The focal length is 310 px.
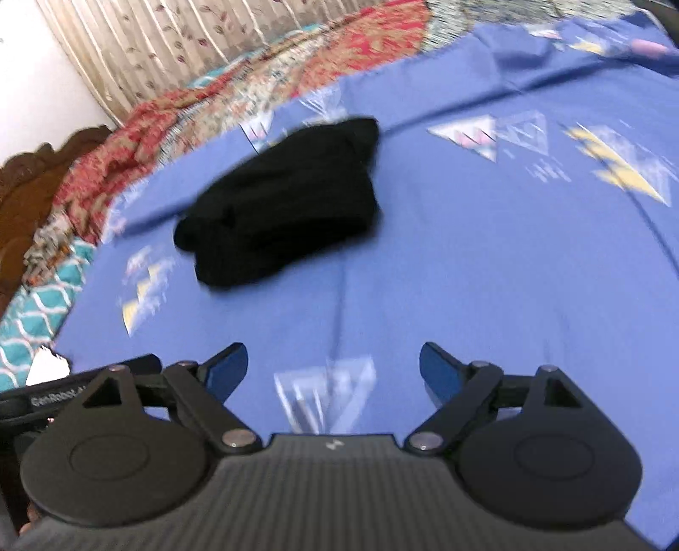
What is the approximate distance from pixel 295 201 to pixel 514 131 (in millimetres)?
245

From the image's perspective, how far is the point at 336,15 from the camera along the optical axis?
91.5 centimetres

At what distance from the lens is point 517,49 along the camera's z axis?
12.72 inches

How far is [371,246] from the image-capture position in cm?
26.3

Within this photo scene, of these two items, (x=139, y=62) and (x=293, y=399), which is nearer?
(x=293, y=399)

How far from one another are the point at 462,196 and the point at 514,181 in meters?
0.050

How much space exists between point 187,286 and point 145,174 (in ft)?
1.928

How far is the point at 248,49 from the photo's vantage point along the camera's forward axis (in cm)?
100.1

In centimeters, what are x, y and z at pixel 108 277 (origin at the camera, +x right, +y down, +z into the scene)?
(-47.3, 1.3, 55.1)

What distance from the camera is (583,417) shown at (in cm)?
5.0

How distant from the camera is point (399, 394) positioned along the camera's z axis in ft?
0.548

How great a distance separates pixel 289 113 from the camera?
49.2cm

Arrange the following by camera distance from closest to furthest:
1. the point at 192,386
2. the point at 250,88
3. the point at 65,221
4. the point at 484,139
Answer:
the point at 192,386 → the point at 484,139 → the point at 250,88 → the point at 65,221

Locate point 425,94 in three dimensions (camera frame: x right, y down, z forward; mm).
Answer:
(130, -246, 378)

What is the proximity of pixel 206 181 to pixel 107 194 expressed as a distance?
0.498 m

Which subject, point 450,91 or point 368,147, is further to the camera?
point 450,91

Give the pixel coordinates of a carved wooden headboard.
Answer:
(25, 186)

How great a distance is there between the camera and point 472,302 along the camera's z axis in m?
0.182
